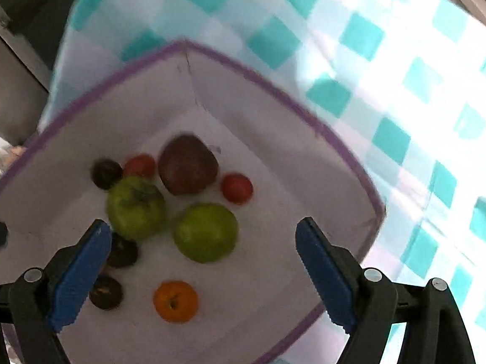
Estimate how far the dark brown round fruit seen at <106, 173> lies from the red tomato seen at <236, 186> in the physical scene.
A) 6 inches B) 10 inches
A
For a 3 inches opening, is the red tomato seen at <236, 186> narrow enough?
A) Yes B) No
A
